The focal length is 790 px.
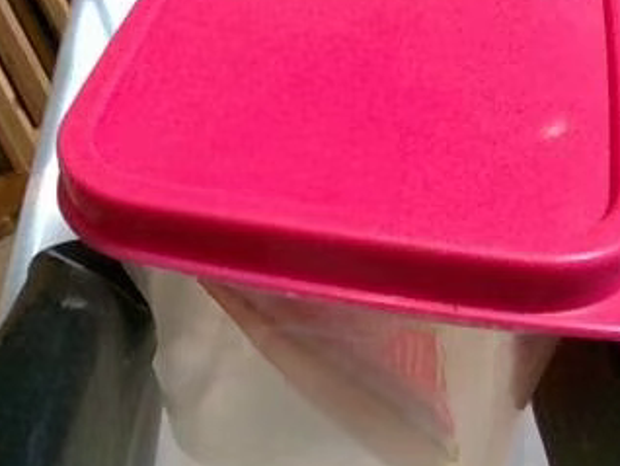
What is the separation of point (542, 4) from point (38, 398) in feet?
0.246

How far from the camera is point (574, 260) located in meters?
0.068

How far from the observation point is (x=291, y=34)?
95 mm

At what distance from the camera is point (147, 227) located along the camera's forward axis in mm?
74

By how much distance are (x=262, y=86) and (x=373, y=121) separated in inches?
0.53

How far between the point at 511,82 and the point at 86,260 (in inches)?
1.99

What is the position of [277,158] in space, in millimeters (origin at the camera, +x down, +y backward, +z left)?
(-7, -78, 3)

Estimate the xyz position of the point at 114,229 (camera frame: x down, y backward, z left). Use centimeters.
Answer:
(0.0, -7.5, 1.9)

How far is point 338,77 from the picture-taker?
0.291ft

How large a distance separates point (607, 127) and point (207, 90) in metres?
0.042

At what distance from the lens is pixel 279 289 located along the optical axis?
0.073 meters

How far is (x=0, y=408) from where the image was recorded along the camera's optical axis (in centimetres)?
6.3

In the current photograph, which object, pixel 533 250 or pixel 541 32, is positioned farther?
pixel 541 32

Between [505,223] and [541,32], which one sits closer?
[505,223]

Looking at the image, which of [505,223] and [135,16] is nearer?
[505,223]

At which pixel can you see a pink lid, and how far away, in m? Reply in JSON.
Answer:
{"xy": [373, 67], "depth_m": 0.090}

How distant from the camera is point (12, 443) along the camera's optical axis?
6.0 cm

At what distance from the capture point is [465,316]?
71mm
